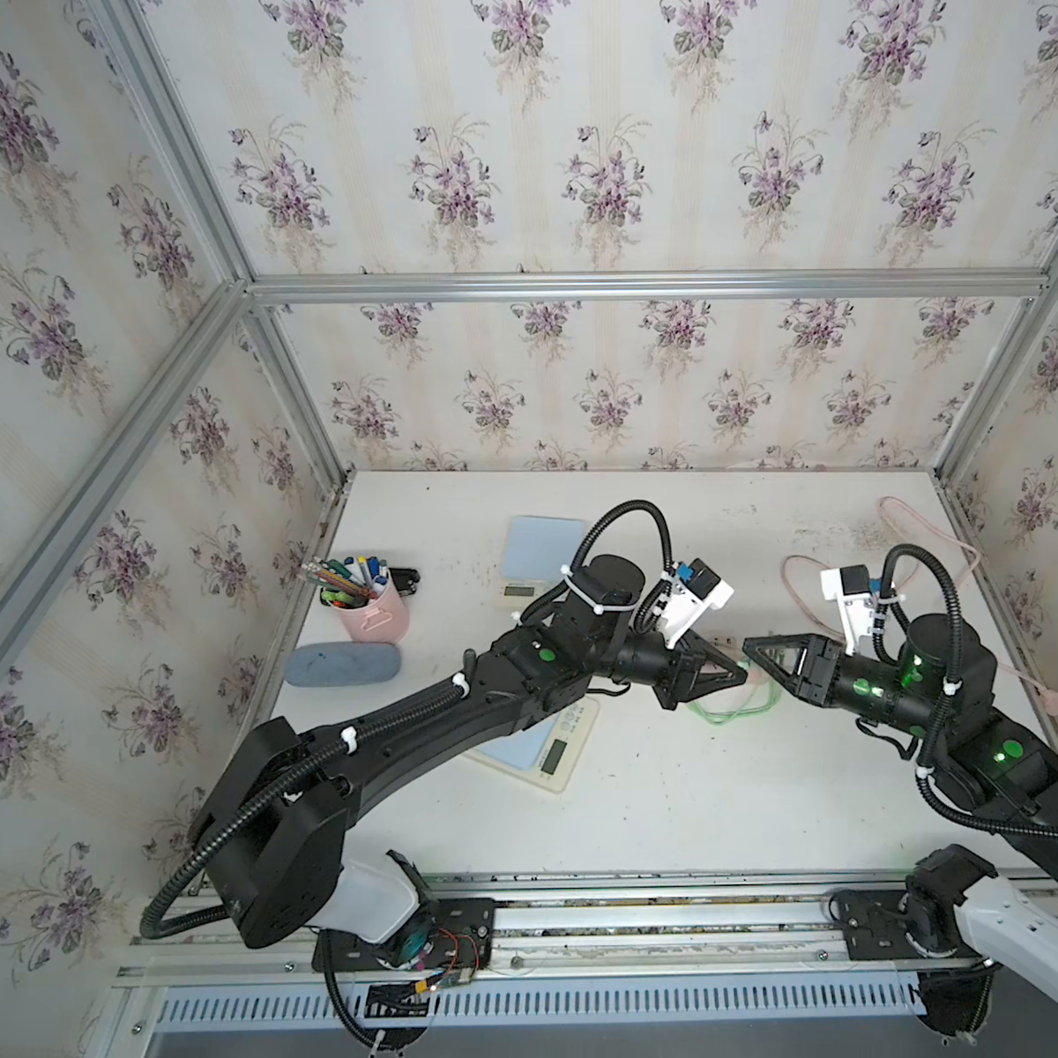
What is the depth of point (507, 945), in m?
0.74
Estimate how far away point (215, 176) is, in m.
0.85
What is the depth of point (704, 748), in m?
0.89
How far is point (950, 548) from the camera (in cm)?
111.9
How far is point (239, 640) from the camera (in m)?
0.96
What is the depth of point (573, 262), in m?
0.97
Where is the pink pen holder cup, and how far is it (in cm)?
(383, 618), 92.4 cm
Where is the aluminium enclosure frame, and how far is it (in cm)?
(1040, 287), 96.0 cm
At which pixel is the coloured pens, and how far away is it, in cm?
(350, 581), 94.0 cm
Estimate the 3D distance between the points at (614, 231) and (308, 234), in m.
0.43
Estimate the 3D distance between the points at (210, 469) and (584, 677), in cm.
66.2
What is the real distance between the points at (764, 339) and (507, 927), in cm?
91.8
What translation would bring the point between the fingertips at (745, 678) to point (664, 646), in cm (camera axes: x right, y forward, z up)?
-9.1, -4.5, 4.3
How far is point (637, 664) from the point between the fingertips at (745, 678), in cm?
13.5
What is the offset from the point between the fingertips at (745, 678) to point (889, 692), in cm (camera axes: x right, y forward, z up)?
11.3, -10.9, 1.1
